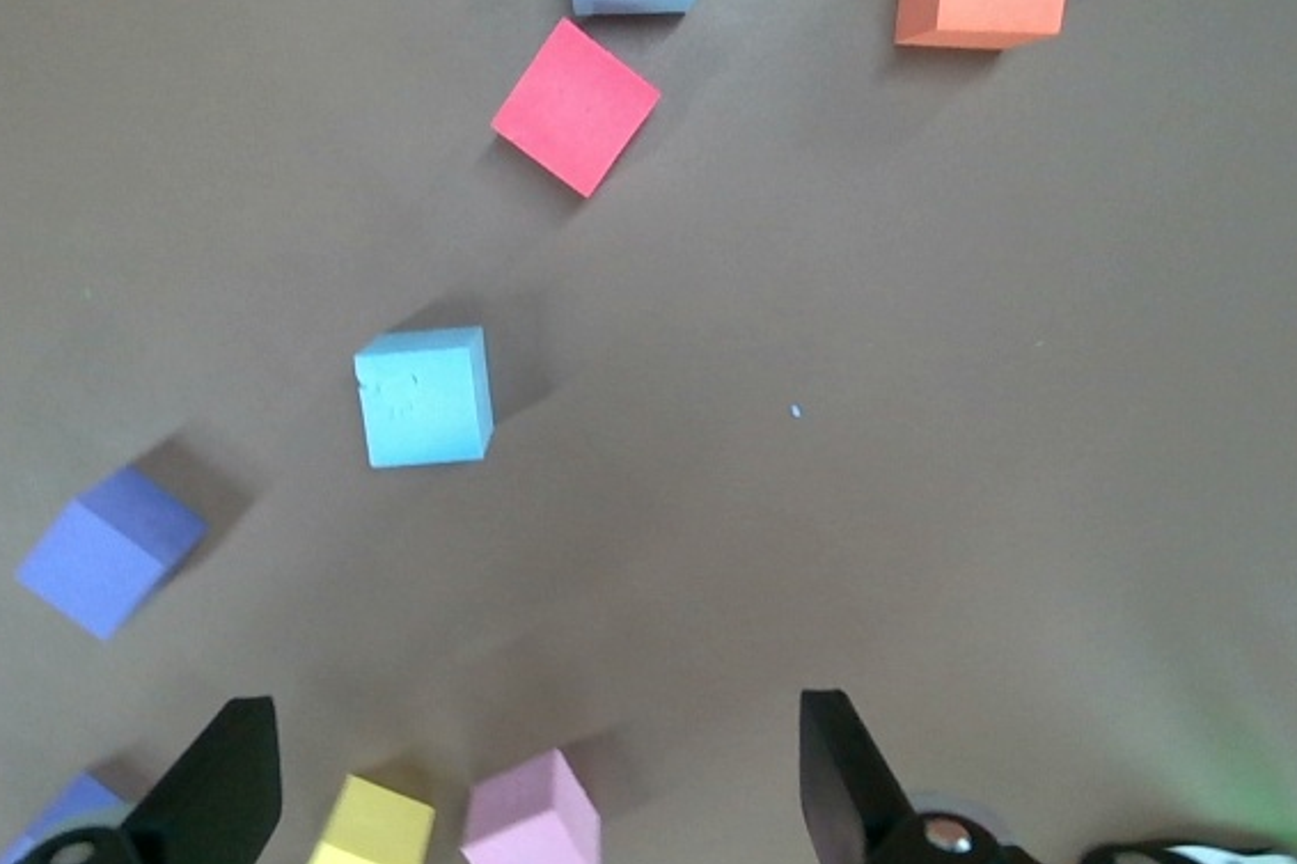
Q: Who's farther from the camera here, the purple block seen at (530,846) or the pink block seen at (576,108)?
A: The purple block
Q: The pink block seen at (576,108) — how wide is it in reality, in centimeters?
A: 5.8 centimeters
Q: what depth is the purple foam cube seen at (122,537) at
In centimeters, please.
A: 47.5 centimeters
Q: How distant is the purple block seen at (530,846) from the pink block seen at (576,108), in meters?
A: 0.420 meters
